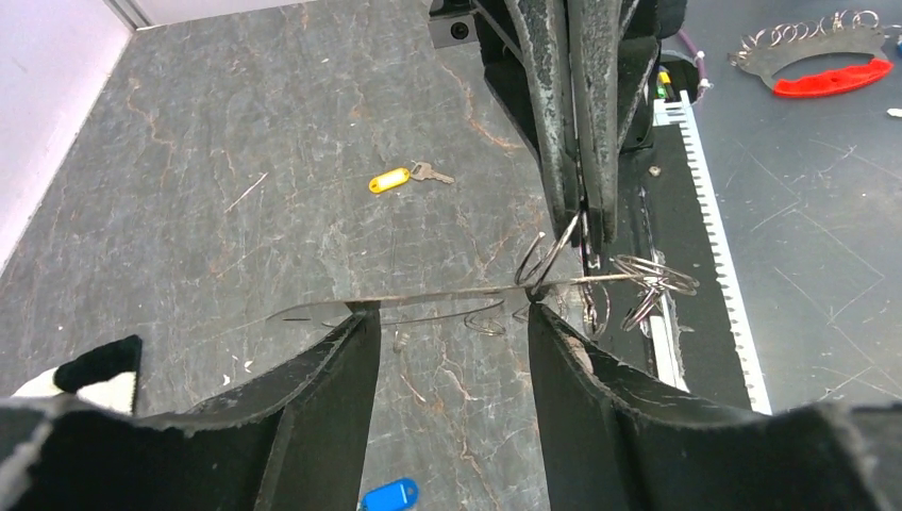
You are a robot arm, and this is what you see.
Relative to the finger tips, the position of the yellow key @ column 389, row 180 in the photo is higher.
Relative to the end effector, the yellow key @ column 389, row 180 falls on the left.
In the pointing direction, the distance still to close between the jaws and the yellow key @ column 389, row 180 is 32 cm.
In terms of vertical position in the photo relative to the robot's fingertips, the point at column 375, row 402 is further down.
